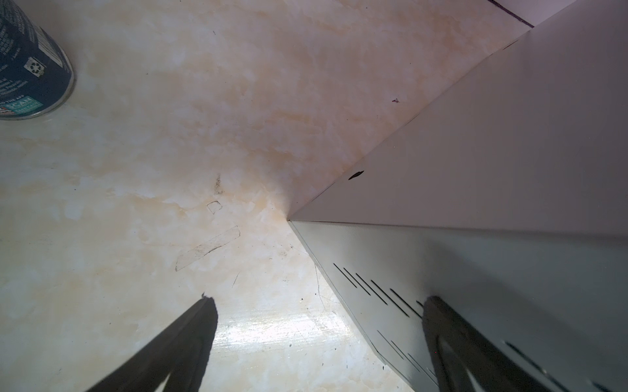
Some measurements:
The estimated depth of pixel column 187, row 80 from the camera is 10 inches.
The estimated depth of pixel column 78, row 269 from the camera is 8 inches.
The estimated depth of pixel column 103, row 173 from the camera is 8 inches.
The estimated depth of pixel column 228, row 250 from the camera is 9 inches.
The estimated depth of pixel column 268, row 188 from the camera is 10 inches.
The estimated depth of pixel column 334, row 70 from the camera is 13 inches.
